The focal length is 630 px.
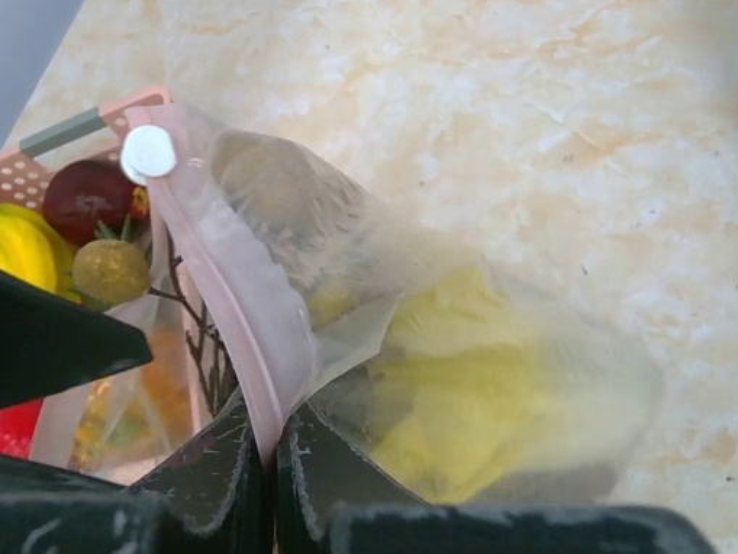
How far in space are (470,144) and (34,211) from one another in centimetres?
35.7

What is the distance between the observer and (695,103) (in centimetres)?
44.5

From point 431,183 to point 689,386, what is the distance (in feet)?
0.696

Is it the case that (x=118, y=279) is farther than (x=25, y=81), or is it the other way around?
(x=25, y=81)

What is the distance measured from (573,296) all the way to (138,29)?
1.654ft

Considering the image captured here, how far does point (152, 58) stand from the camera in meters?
0.608

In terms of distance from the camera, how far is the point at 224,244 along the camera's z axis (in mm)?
142

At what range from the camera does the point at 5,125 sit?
0.681m

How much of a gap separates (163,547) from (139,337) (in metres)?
0.179

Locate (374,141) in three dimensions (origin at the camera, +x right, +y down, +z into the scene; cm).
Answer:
(0.3, -10.7, 50.2)

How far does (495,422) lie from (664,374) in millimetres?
119

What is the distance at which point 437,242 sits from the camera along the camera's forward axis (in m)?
0.438

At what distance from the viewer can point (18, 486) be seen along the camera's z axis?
109mm

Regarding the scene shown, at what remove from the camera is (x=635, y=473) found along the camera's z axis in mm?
371

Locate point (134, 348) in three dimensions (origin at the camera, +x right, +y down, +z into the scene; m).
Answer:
(-0.079, 0.024, 0.201)

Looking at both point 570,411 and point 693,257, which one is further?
point 693,257

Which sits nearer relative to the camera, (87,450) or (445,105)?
(87,450)

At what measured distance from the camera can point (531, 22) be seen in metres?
0.504

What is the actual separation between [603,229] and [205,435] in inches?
14.95

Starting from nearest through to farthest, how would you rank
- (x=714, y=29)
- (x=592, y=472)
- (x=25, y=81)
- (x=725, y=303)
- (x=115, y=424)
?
(x=592, y=472) → (x=725, y=303) → (x=115, y=424) → (x=714, y=29) → (x=25, y=81)

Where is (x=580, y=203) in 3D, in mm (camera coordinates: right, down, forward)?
(139, -49, 439)

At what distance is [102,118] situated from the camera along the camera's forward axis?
19.03 inches

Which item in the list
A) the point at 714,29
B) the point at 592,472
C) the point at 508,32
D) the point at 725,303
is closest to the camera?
the point at 592,472
